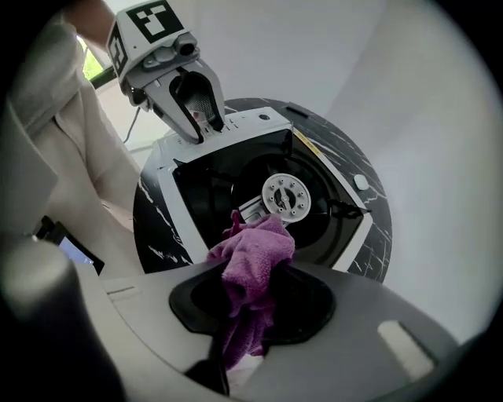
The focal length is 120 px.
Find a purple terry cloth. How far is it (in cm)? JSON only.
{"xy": [257, 246], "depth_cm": 8.5}
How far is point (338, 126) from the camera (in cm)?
68.9
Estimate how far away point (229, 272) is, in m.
0.07
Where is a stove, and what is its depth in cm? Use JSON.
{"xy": [257, 168], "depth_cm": 15.4}
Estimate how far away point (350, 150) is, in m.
0.38
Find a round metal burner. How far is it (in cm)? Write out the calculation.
Position in the image: (285, 195)
Opposite edges: (267, 179), (305, 216)
Size in pixels = √((305 − 267)² + (216 − 179)²) = 53 px
True size ≈ 6.7 cm
Distance = focal length × true size / size in pixels = 120 × 6.7 / 53 = 15.2 cm
